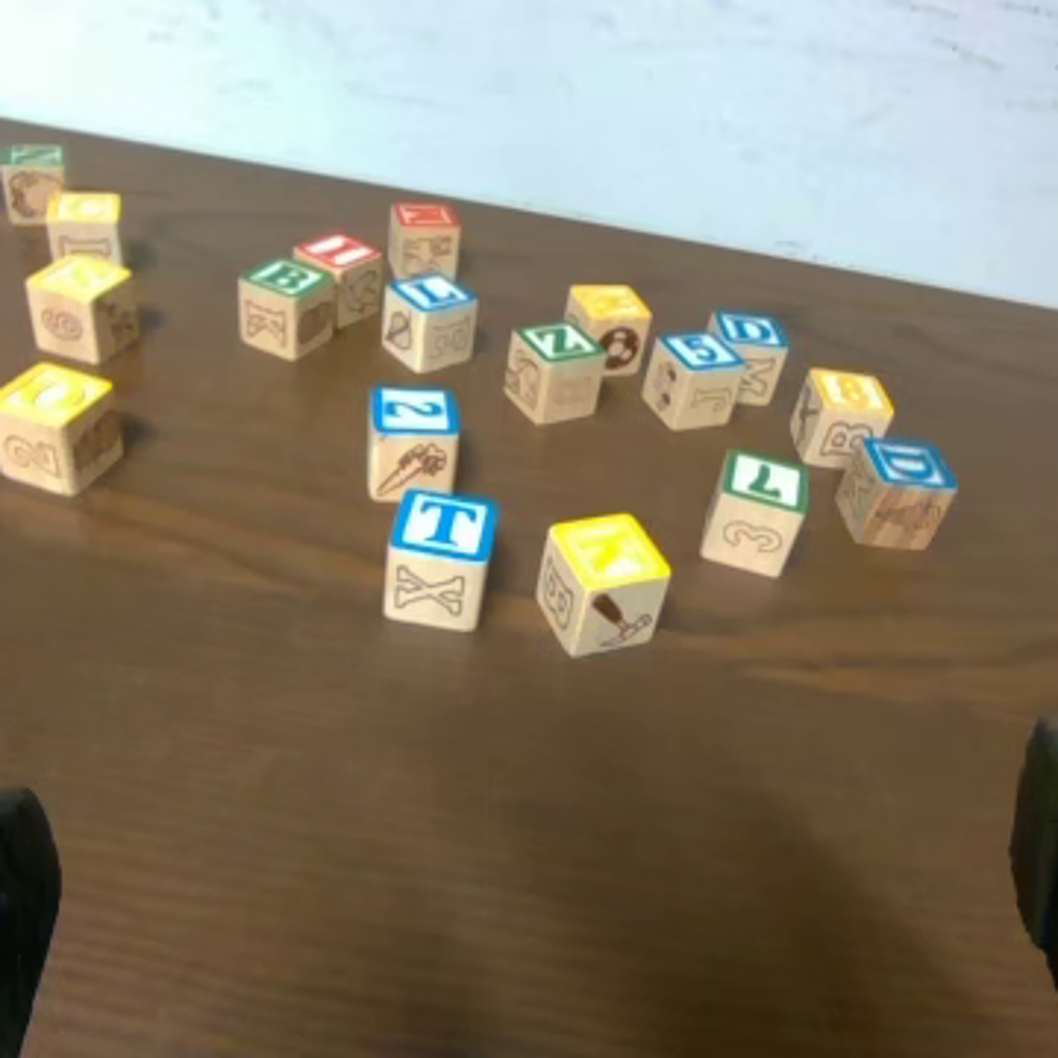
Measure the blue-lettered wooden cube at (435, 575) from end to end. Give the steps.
Real span: about 4.0 cm
Endpoints: (428, 623), (449, 495)
Span in pixels = sqrt((449 - 428)^2 + (623 - 495)^2) = 130 px
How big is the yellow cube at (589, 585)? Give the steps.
Real span: about 4.3 cm
Endpoints: (538, 596), (668, 570)
Span in pixels = sqrt((668 - 538)^2 + (596 - 570)^2) = 133 px
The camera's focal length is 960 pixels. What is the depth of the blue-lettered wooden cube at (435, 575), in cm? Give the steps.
Distance = focal length * real span / span in pixels = 960 * 4.0 / 130 = 29.5 cm
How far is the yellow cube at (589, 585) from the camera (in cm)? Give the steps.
Distance = focal length * real span / span in pixels = 960 * 4.3 / 133 = 31.0 cm
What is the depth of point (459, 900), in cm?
23.0
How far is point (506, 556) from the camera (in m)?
0.328
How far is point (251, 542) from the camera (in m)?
0.316
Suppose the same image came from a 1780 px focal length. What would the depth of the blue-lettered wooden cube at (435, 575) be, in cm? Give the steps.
Distance = focal length * real span / span in pixels = 1780 * 4.0 / 130 = 54.8 cm
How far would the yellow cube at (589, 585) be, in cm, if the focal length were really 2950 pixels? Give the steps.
Distance = focal length * real span / span in pixels = 2950 * 4.3 / 133 = 95.4 cm
